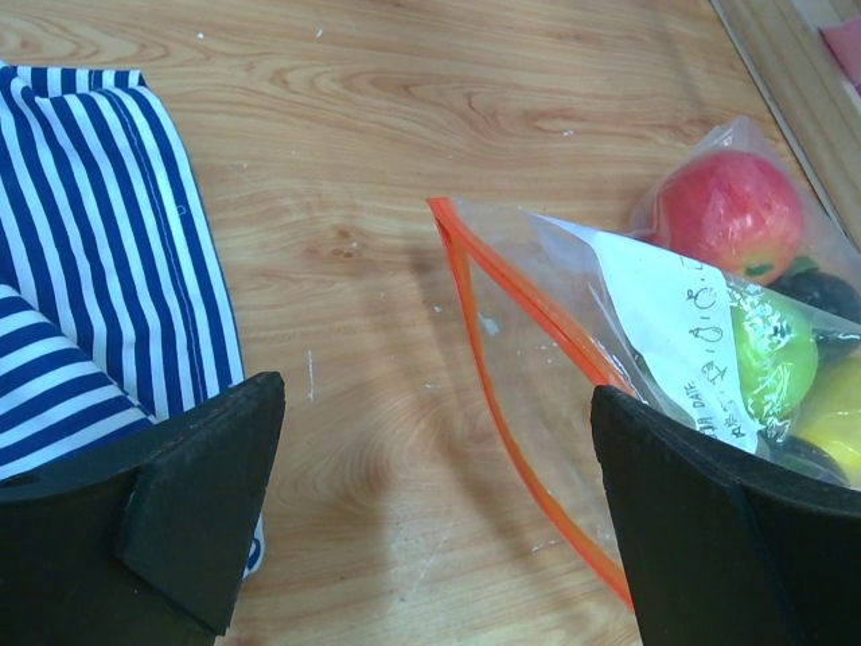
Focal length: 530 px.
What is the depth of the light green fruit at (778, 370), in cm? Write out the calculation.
Physical size ≈ 5.6 cm
Edges: (769, 293), (785, 417)
Size in the image = √((785 - 769)² + (417 - 293)²) = 125 px
Distance from the camera = focal length × physical size / size in the image = 530 × 5.6 / 125 = 23.7 cm
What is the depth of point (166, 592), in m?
0.087
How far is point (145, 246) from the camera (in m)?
0.210
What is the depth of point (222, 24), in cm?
27.2
